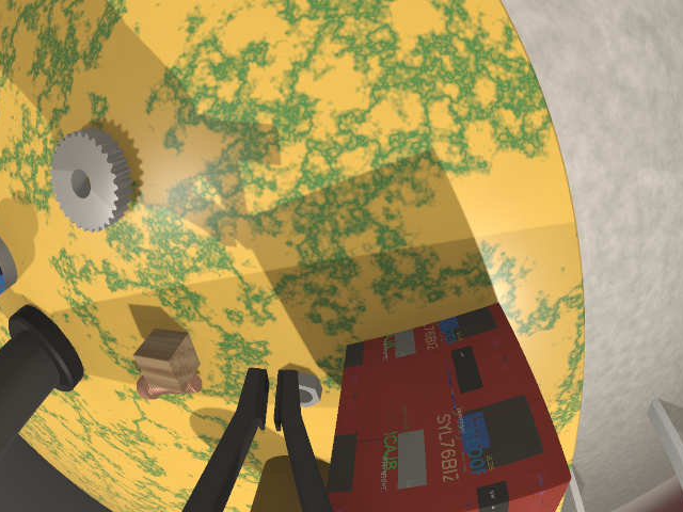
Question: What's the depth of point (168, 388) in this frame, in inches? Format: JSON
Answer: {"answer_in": 6.6}

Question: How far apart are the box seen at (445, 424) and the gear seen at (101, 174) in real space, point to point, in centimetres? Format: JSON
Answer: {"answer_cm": 18.2}

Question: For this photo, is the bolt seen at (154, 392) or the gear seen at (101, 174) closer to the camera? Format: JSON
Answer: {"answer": "gear"}

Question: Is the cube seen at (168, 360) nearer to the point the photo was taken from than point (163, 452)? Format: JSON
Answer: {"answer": true}

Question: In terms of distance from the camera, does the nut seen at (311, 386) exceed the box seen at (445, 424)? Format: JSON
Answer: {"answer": true}

